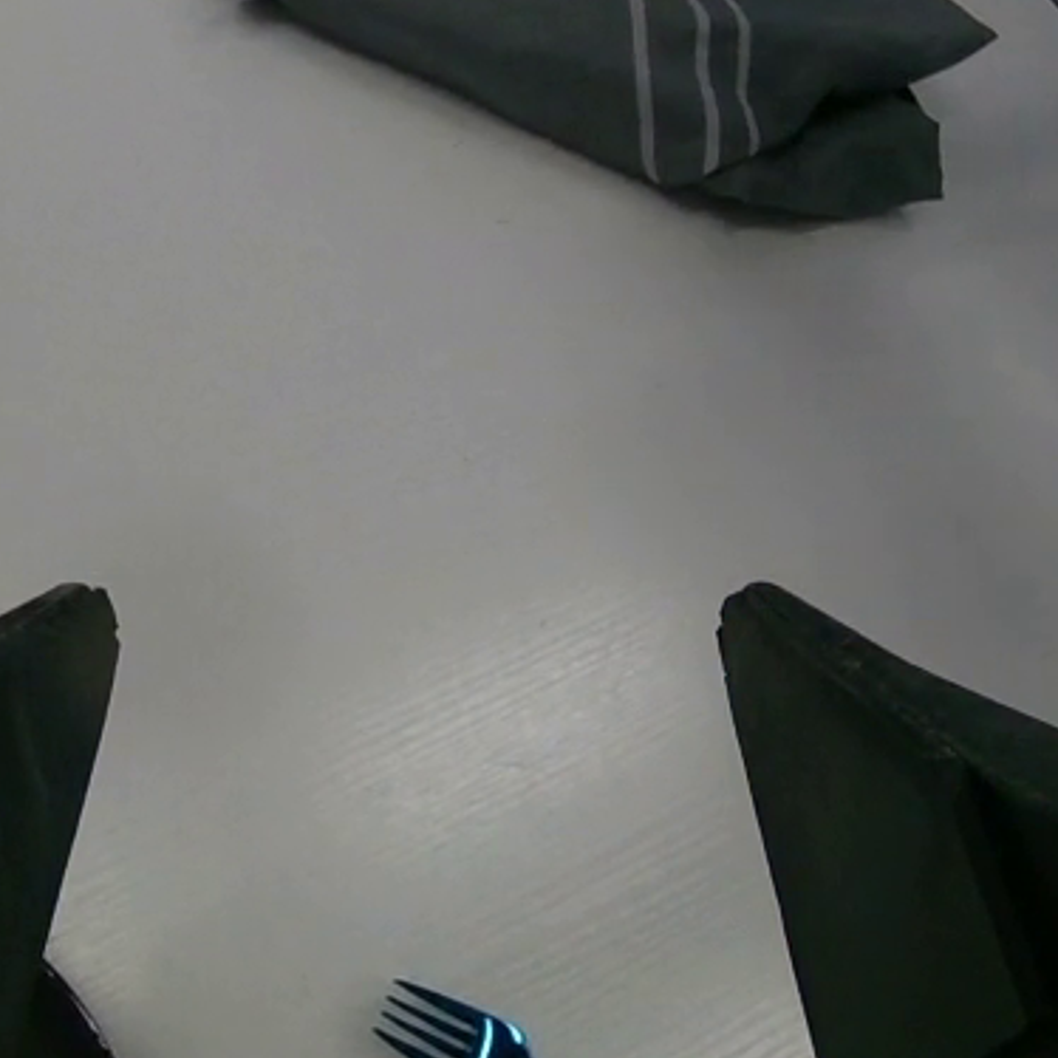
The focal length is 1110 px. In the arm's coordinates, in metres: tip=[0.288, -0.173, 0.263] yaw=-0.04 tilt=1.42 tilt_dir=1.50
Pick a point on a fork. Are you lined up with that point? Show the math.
Fork: at (462, 1042)
Going straight down, the gripper lands at: (270, 902)
Gap right in the picture ≈ 0.065 m
Gap up in the picture ≈ -0.041 m
Picture right, in the arm's axes = (cos(yaw), sin(yaw)) = (cos(-0.04), sin(-0.04)) = (0.999, -0.040)
Picture up, in the arm's axes = (-sin(yaw), cos(yaw)) = (0.040, 0.999)
Move = gap right * picture right + gap up * picture up = 0.065 * (0.999, -0.040) + (-0.041) * (0.040, 0.999) = (0.063, -0.044) m
New position = tip + move = (0.288, -0.173) + (0.063, -0.044) = (0.351, -0.217) m
Distance to move = sqrt(0.063^2 + (-0.044)^2) = 0.077 m
Lined up (within 0.02 m)? 0.077 >= 0.02, so no
